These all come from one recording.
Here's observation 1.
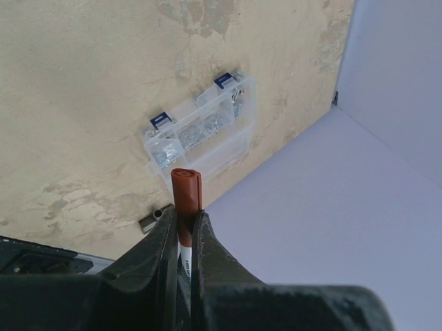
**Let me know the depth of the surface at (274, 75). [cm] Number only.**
56.1

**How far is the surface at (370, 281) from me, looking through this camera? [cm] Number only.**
70.7

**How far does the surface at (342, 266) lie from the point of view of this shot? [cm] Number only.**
73.0

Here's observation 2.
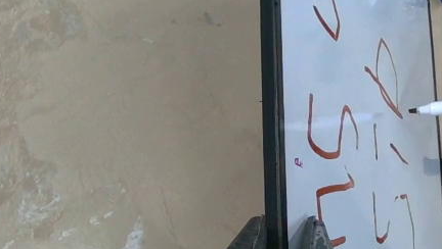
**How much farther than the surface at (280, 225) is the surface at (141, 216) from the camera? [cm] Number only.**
22.2

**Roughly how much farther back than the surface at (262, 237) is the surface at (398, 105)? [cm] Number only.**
14.1

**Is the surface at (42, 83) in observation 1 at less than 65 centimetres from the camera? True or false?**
True.

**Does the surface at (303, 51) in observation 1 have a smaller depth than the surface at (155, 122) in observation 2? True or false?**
False.

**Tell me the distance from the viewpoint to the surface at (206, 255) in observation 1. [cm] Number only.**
8.8

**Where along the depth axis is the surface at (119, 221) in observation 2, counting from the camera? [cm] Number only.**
34.6

